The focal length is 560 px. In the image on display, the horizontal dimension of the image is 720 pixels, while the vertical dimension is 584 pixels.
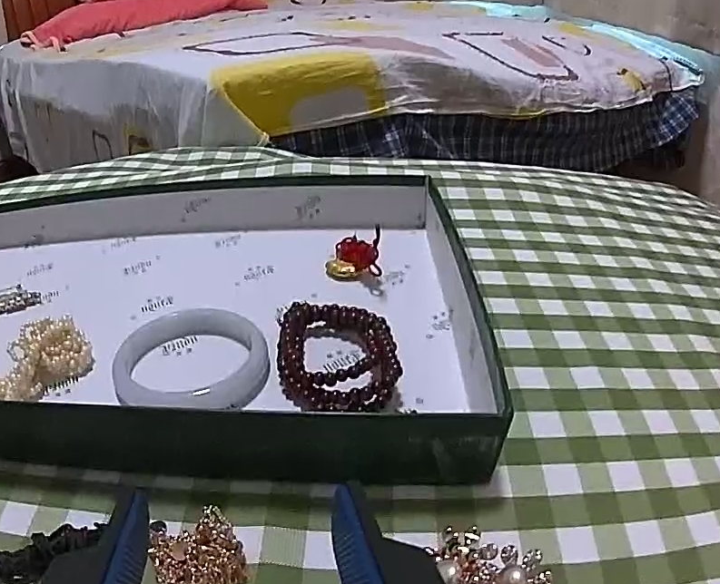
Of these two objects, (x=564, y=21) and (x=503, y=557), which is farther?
(x=564, y=21)

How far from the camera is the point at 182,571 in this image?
14.8 centimetres

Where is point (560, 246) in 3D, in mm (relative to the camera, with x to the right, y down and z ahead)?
(134, -33, 353)

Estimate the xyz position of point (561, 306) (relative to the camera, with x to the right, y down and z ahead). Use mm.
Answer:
(111, 5, 291)

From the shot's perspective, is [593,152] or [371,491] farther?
[593,152]

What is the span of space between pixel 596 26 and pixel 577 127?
0.791m

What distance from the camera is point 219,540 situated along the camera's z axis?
153 millimetres

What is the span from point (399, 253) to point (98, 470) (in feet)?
0.685

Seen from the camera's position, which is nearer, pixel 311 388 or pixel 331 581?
pixel 331 581

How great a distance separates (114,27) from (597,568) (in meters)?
2.161

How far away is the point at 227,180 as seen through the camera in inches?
13.56

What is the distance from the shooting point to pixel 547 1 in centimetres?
158.2

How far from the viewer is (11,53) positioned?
5.565ft

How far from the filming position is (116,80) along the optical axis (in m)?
0.733

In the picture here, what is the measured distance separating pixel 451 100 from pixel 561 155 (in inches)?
13.39

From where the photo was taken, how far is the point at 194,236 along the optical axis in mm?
351

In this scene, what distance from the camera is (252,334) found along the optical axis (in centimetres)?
24.5

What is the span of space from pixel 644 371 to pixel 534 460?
0.298ft

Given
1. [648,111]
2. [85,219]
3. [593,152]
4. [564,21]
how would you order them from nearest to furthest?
[85,219]
[593,152]
[648,111]
[564,21]

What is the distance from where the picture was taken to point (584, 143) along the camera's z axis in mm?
1016

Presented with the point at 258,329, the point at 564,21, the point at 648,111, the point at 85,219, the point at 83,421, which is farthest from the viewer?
the point at 564,21

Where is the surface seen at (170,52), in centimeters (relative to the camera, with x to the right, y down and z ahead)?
(-25.9, -36.3, 73.5)

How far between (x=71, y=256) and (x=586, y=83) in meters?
1.005
